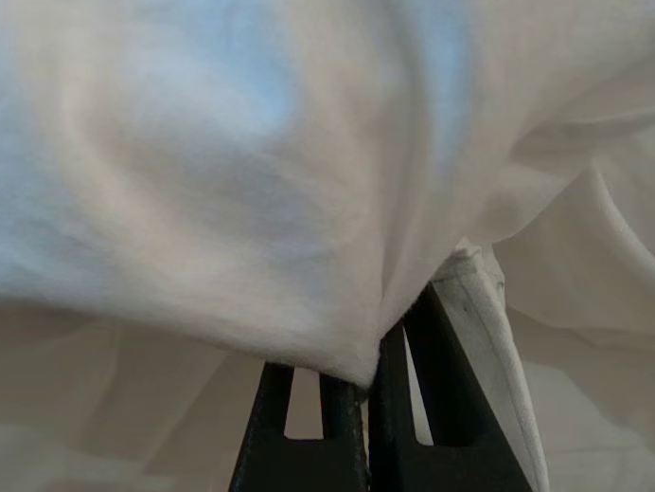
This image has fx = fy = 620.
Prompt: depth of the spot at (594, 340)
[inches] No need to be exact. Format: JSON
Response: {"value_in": 7}

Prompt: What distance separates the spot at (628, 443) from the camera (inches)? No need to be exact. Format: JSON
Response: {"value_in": 7}

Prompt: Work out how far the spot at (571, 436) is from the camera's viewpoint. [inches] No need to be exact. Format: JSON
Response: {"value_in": 7}

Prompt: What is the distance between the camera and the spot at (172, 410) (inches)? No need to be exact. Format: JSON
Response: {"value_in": 7}

